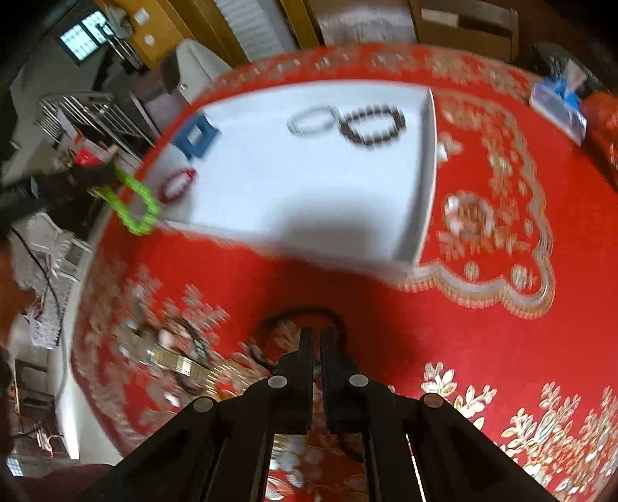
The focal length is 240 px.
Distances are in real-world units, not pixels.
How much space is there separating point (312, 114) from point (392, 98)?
97 millimetres

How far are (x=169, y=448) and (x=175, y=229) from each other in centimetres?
24.2

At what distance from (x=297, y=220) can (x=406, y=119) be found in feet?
0.541

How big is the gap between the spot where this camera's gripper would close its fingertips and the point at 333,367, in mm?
40

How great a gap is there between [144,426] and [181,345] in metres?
0.117

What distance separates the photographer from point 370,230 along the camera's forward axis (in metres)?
0.169

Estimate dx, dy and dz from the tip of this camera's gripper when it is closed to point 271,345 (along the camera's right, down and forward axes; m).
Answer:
(-0.030, 0.014, 0.033)

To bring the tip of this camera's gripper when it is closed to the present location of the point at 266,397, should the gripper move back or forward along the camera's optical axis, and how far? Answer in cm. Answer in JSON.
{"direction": "back", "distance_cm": 5.9}

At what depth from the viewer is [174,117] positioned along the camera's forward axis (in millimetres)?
734

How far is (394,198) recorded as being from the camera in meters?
0.172

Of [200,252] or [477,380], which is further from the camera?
[200,252]

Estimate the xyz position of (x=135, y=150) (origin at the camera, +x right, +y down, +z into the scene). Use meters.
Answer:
(-1.674, -1.170, 1.573)

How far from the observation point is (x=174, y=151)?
27.8 centimetres

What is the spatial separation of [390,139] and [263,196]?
5.24 inches

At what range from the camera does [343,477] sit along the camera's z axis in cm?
11.5

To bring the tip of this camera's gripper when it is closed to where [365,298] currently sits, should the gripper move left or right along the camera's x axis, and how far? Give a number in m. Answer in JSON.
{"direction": "right", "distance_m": 0.035}

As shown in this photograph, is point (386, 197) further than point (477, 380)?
Yes

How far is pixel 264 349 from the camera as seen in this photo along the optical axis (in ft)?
0.533

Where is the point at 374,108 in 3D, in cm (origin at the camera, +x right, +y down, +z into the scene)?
(7.1, -18.8, 21.6)

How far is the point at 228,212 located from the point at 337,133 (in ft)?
0.449

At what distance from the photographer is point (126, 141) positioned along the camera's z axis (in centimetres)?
145.6

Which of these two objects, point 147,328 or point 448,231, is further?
point 147,328

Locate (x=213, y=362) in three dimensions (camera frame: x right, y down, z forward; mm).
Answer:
(-79, 70, 170)

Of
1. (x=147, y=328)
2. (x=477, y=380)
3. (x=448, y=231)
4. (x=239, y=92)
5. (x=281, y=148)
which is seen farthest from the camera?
(x=239, y=92)

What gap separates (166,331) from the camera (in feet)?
0.611

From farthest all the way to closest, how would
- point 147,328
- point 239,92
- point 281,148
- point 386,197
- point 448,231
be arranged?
point 239,92, point 281,148, point 147,328, point 386,197, point 448,231

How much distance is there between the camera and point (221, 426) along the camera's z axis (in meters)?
0.062
